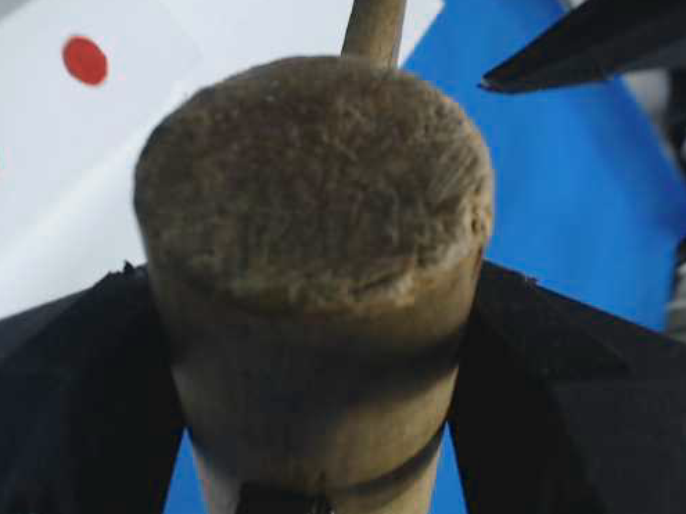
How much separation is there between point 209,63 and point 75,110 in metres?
0.092

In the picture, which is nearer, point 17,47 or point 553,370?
point 553,370

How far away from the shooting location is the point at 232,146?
94mm

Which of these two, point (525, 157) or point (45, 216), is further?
point (525, 157)

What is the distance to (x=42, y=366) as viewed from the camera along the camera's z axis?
0.320 feet

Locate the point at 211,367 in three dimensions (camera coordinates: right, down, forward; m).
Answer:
(-0.014, 0.012, 0.093)

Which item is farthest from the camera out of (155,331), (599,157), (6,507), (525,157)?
(599,157)

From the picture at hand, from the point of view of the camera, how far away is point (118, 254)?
1.071 ft

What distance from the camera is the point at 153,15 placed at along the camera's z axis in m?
0.342

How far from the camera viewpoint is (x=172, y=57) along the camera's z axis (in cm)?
34.5

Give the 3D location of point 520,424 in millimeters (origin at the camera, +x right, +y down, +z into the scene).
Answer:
(21, 20, 105)

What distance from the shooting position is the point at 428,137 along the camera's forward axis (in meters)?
0.095

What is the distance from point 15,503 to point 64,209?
240 mm

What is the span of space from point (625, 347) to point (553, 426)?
0.059 ft

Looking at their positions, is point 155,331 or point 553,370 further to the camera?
point 155,331

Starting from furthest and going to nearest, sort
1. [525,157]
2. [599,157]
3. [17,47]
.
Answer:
[599,157] → [525,157] → [17,47]

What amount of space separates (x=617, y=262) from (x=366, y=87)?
0.567 meters

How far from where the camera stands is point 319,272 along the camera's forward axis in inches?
3.25

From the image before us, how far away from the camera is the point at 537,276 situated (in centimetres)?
55.1

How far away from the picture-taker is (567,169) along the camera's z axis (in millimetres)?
611

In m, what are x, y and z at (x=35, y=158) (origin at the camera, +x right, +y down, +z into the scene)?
(-0.103, -0.033, 0.291)

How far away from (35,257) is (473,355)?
0.710ft

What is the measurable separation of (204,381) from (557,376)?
0.126 feet
